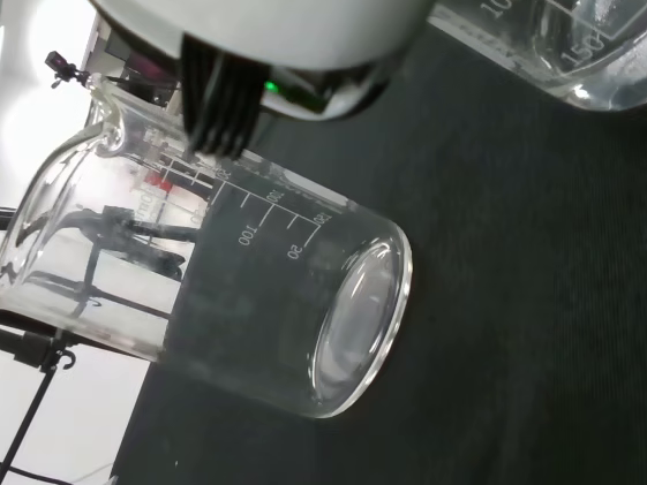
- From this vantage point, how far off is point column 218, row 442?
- 29.9 centimeters.
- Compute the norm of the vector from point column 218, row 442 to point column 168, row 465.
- 8.0 centimeters.
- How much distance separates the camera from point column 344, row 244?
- 20.4 centimeters.
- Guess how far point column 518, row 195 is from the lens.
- 15.9 centimeters.
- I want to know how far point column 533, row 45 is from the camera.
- 11.6 centimeters.
